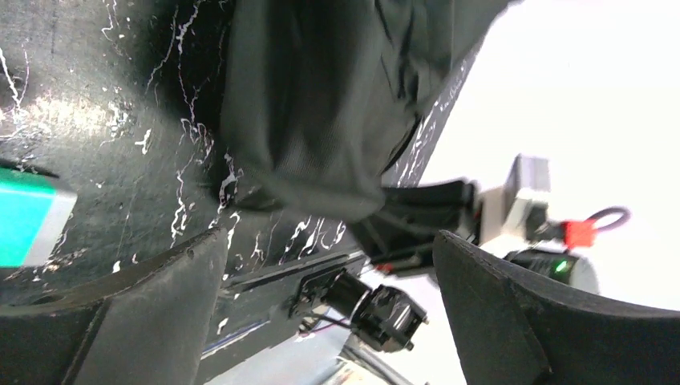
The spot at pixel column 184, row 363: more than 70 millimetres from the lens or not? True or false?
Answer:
True.
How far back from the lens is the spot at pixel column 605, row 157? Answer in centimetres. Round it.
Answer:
Roughly 61 centimetres.
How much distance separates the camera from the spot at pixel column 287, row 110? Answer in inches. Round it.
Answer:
Roughly 8 inches.
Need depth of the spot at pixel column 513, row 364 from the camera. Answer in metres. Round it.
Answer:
The depth is 0.08 metres.
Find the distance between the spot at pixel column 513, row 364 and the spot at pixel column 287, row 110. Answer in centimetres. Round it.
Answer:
Close to 16 centimetres.
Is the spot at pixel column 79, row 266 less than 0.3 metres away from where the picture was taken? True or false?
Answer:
True.
